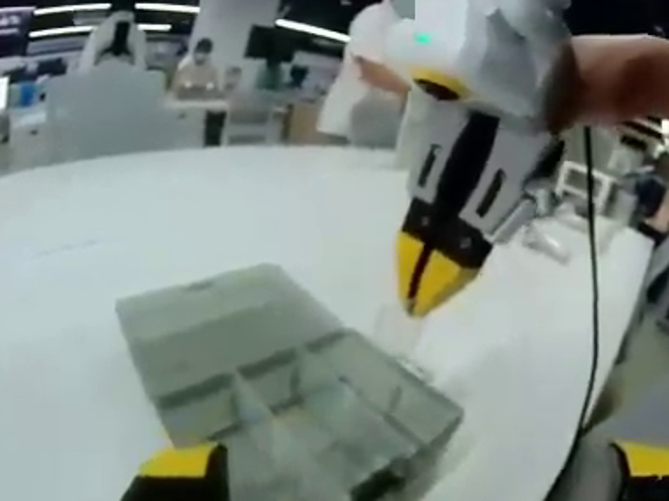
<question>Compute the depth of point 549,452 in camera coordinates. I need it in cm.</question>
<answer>23.2</answer>
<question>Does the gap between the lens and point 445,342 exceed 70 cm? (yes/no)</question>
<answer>No.</answer>
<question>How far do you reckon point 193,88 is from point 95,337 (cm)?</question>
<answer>380.0</answer>
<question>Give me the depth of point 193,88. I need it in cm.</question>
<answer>342.0</answer>
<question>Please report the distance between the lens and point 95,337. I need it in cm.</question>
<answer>29.7</answer>
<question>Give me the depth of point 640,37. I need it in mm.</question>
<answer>133</answer>
